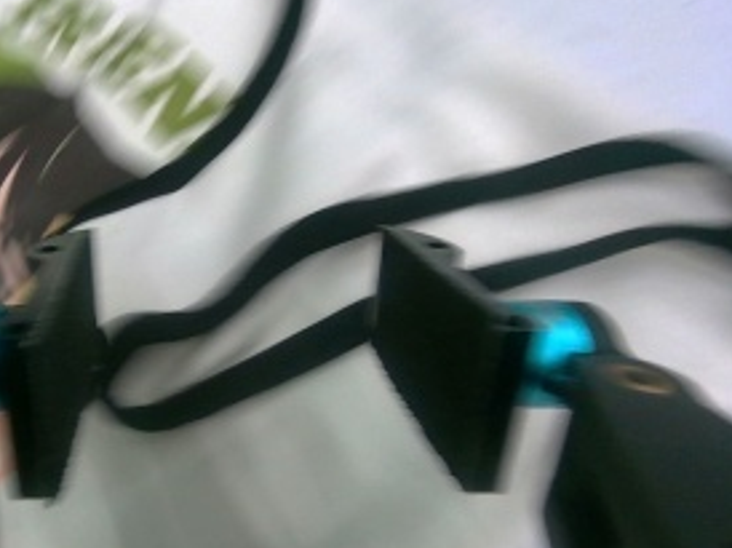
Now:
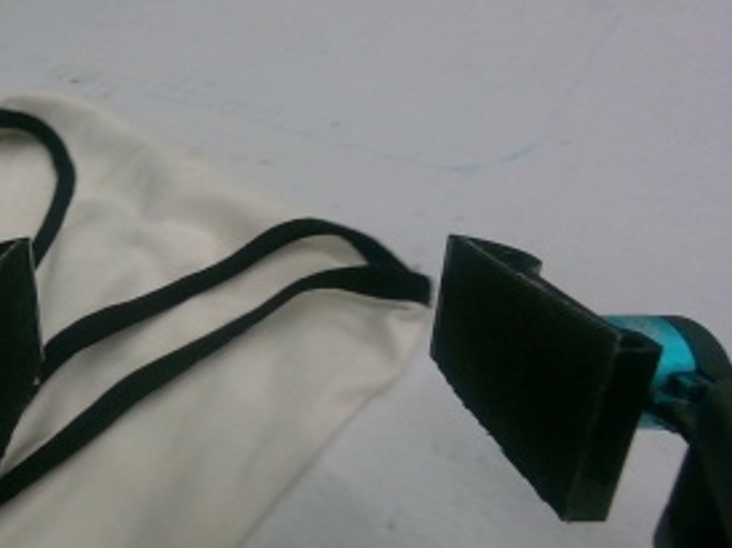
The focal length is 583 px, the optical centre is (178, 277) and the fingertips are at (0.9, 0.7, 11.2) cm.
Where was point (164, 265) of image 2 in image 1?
[436, 156]
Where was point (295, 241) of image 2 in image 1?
[640, 169]
